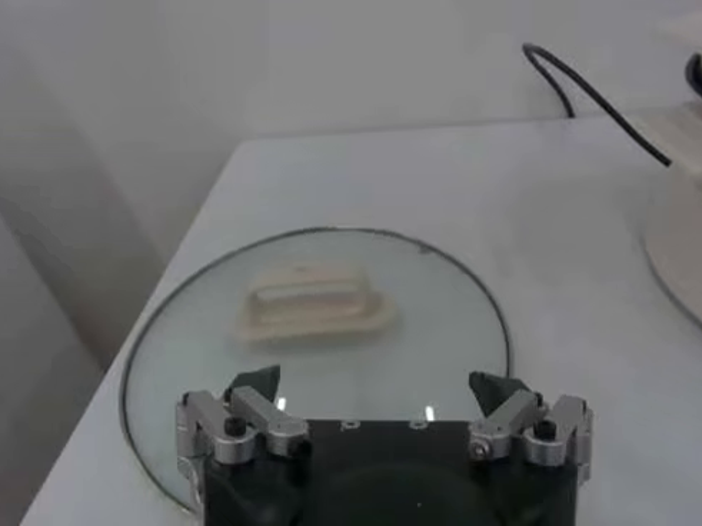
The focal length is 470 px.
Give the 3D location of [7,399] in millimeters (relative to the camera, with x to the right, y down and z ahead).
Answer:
(-439, 174, 595)

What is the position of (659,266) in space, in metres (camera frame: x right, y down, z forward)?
(0.245, 0.003, 0.369)

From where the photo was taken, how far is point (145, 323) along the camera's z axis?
1.244ft

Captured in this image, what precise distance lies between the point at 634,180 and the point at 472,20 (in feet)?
0.864

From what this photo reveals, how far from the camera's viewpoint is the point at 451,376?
31.9 cm

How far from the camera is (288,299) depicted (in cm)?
31.8

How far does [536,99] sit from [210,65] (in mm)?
428

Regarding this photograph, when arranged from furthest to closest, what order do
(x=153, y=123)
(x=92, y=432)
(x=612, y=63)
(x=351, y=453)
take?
(x=153, y=123)
(x=612, y=63)
(x=92, y=432)
(x=351, y=453)

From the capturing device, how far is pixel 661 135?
297 mm

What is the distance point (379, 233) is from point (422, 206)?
0.072 meters

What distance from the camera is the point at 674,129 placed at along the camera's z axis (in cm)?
29.6

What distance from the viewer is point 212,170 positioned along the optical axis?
2.289 feet

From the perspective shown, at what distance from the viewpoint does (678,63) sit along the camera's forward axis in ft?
1.912

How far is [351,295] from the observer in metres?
0.318

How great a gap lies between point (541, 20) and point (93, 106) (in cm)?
59.3

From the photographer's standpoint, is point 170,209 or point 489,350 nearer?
point 489,350

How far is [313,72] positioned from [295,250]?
0.290 metres

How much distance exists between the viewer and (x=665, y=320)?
343 millimetres

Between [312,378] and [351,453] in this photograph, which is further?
[312,378]

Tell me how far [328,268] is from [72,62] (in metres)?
0.527

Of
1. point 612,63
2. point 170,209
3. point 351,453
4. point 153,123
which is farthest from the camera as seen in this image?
point 170,209

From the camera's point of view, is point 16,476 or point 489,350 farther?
point 16,476

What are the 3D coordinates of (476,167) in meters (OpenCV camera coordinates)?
(0.145, -0.110, 0.543)
